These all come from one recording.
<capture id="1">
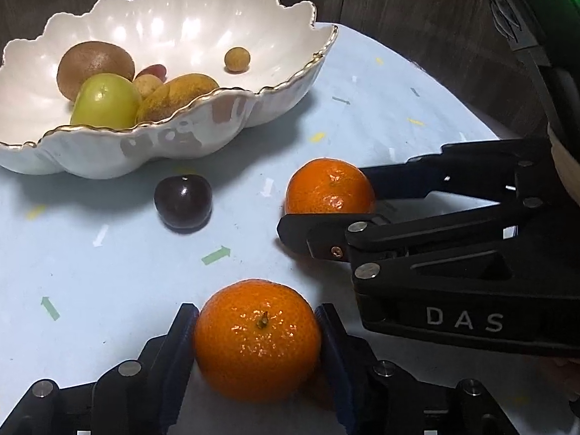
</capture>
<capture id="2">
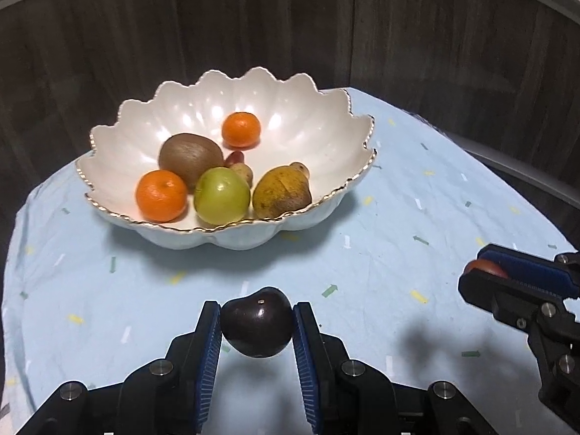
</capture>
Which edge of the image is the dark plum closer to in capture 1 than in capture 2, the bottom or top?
top

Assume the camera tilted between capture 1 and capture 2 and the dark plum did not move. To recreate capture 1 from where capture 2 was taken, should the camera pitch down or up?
down

